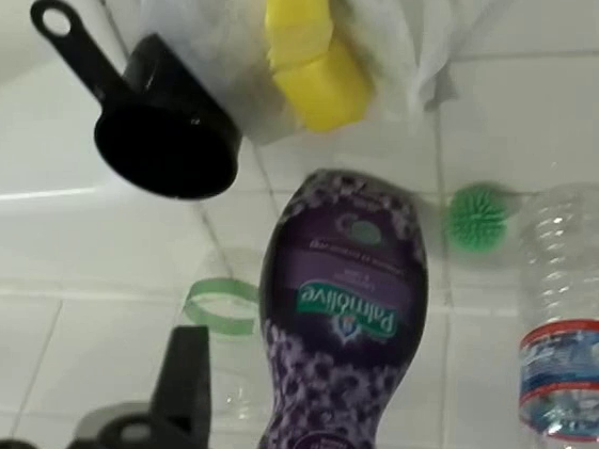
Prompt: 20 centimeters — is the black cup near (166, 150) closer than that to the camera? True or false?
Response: False

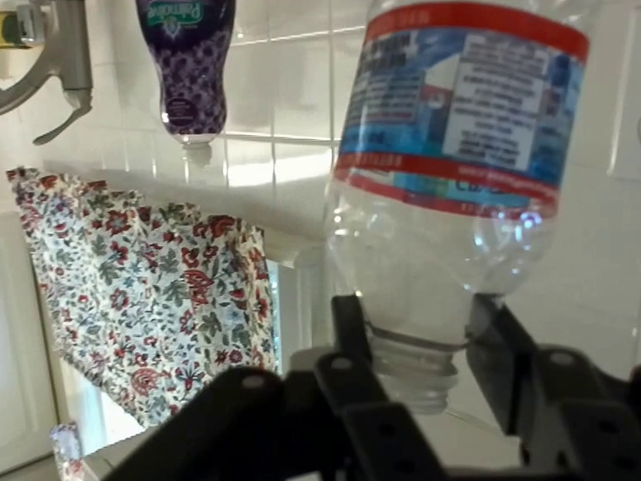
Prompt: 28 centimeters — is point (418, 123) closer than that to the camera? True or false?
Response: True

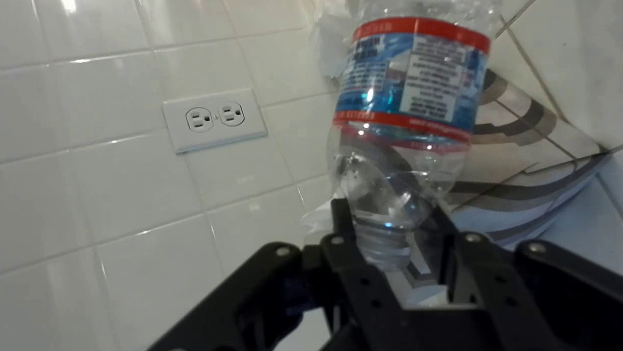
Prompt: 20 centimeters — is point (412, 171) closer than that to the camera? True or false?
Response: True

